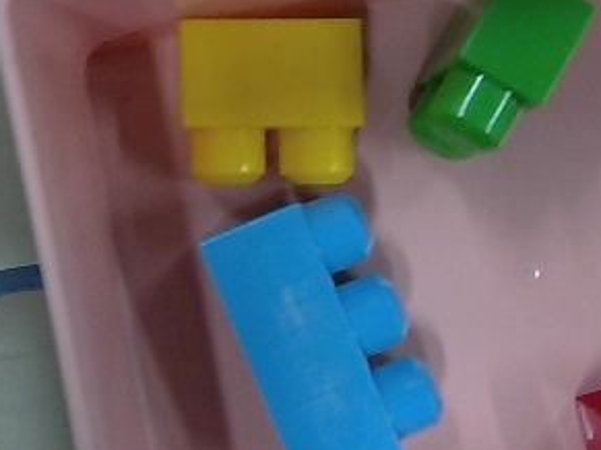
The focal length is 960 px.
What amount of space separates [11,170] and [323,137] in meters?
0.118

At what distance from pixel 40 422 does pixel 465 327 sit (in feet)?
0.535

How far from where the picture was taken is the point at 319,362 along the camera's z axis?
33.2 cm

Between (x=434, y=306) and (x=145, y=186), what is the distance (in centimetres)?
11.8

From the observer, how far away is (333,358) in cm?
33.2

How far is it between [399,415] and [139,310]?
101 millimetres

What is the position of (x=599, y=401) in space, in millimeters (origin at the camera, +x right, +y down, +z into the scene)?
(110, 65, 366)

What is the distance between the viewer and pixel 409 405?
339 mm

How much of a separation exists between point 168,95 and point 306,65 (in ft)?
0.190

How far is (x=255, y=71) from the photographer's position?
1.080 ft

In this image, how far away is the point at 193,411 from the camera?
1.183 feet

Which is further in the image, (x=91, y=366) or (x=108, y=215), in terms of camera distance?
(x=108, y=215)

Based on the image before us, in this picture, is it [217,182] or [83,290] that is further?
[217,182]

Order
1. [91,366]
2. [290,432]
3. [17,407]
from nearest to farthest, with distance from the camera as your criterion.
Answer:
[91,366], [290,432], [17,407]

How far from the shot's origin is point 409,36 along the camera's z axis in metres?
0.363

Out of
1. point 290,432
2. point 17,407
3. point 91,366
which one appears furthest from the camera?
point 17,407

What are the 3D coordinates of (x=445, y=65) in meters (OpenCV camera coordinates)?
(0.049, -0.055, 0.325)

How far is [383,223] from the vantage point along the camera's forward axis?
1.200 ft

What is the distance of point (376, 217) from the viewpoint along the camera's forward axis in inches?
14.39

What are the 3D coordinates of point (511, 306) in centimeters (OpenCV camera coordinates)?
(8.0, 3.1, 37.2)

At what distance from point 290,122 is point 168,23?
5.6 cm

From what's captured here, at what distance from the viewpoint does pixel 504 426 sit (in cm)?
37.4

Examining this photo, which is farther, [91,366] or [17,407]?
[17,407]
